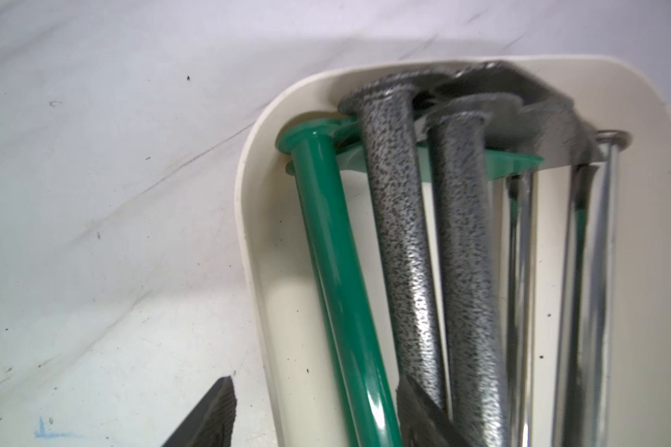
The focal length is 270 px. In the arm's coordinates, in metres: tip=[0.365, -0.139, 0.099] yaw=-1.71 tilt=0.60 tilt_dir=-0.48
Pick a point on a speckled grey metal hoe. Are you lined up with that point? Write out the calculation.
Speckled grey metal hoe: at (380, 101)
Where the gripper would land if it went straight down: (276, 332)
Offset right in the picture ≈ 0.028 m
Offset up in the picture ≈ 0.100 m
Picture right, in the arm's axes = (cos(yaw), sin(yaw)) = (cos(-1.71), sin(-1.71)) = (-0.139, -0.990)
Picture up, in the arm's axes = (-sin(yaw), cos(yaw)) = (0.990, -0.139)
Move = offset right × picture right + offset up × picture up = 0.028 × (-0.139, -0.990) + 0.100 × (0.990, -0.139) = (0.095, -0.042) m
New position = tip + move = (0.365, -0.139) + (0.095, -0.042) = (0.460, -0.181) m
Distance to move = √(0.095² + (-0.042)²) = 0.104 m
Lined up (within 0.02 m)? 0.104 ≥ 0.02, so no
